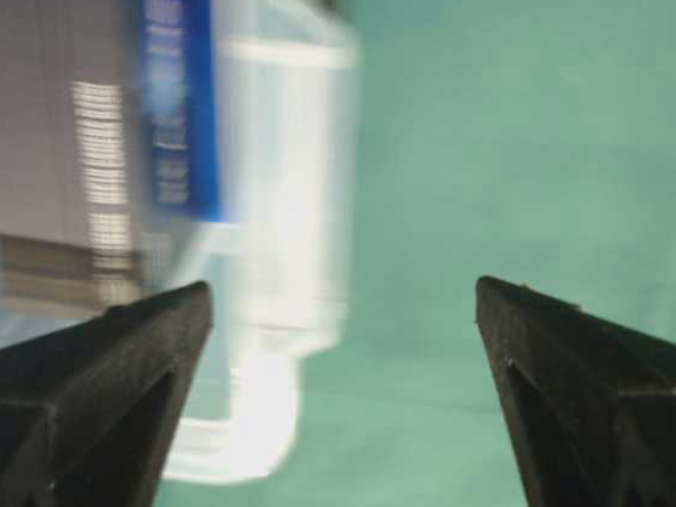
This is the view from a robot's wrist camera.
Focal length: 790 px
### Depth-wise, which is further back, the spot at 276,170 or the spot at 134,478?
The spot at 276,170 sits farther back.

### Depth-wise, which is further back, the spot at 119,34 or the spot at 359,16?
The spot at 359,16 sits farther back.

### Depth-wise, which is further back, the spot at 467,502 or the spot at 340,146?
The spot at 467,502 sits farther back.

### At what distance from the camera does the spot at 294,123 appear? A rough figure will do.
It's roughly 189 millimeters from the lens.

